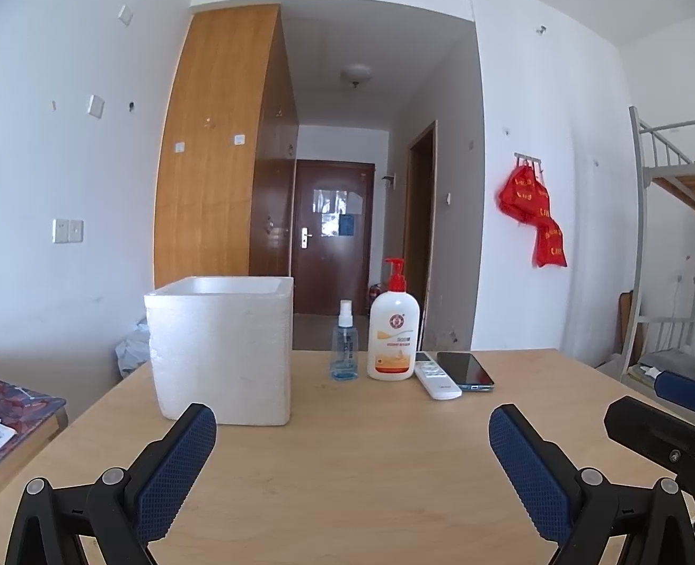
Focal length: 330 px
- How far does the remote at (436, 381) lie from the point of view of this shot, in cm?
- 47.7cm
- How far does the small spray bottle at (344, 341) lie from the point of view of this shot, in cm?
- 51.6cm
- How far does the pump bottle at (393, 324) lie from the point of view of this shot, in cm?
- 50.8cm
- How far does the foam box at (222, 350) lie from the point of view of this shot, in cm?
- 34.2cm
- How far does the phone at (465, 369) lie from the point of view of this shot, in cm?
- 54.2cm
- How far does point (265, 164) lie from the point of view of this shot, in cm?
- 199.7cm
